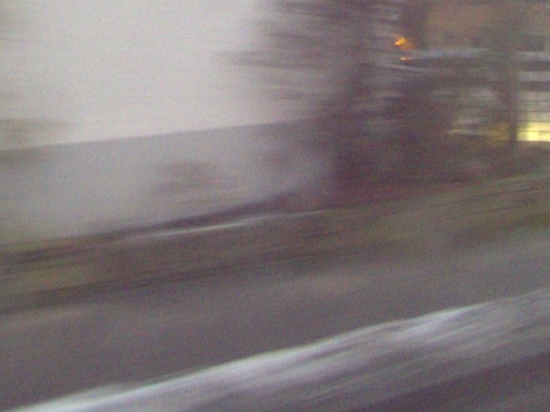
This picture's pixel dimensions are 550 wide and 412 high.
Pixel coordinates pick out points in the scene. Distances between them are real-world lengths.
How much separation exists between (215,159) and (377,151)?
6.19ft

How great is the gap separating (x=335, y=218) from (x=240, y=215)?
32.3 inches

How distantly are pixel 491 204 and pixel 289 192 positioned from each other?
6.93ft

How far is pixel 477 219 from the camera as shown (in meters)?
8.37

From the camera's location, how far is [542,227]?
8660mm

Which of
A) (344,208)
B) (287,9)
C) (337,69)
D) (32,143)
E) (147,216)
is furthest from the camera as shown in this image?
(337,69)

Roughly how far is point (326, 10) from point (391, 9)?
62.4 inches

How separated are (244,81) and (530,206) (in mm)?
3370

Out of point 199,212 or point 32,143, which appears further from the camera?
point 199,212

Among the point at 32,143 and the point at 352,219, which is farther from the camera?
the point at 352,219

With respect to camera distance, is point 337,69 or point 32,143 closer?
point 32,143

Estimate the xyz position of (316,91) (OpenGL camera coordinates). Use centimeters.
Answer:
(40, 110, -828)

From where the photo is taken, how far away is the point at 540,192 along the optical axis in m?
9.00

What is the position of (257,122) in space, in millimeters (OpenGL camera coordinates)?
(-164, 739, -7630)

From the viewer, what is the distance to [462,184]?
27.2 feet

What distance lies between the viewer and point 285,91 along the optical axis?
7.68 metres

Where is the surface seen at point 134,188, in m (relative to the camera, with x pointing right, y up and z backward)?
(-1.12, 0.13, -6.62)

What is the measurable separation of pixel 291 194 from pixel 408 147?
1.28 m

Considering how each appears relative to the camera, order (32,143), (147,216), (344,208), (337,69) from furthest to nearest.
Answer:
(337,69) → (344,208) → (147,216) → (32,143)

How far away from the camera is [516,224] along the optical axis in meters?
8.68

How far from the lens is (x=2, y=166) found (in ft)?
18.6

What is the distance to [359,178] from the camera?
8301mm

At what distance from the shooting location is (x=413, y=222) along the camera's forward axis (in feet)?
25.5
